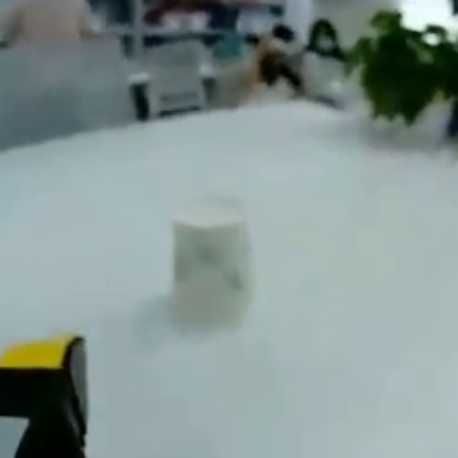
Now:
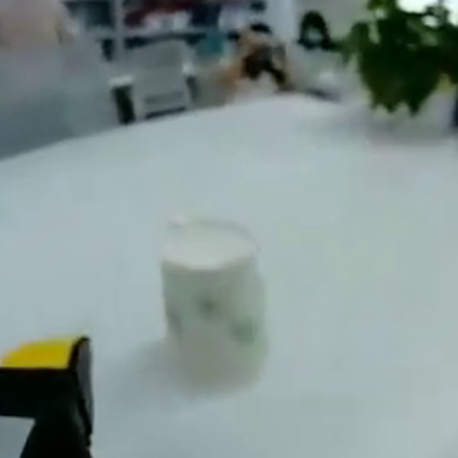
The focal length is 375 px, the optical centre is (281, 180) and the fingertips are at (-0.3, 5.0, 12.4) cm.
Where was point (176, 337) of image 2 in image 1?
[183, 296]
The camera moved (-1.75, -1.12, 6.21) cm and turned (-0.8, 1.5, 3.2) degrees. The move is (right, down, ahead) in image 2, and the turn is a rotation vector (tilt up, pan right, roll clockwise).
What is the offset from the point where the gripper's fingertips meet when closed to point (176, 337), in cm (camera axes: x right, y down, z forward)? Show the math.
In image 1: (183, 296)
Lens distortion: too large to triangulate
Depth: about 19.0 cm
Right of the camera: about -5.9 cm
Down from the camera: about 8.8 cm
From the fingertips = (right, down, depth) - fingertips = (-5.9, 8.8, 19.0) - (-0.3, 5.0, 12.4) = (-5.6, 3.8, 6.6) cm
If I closed now, would that point be between the fingertips? no
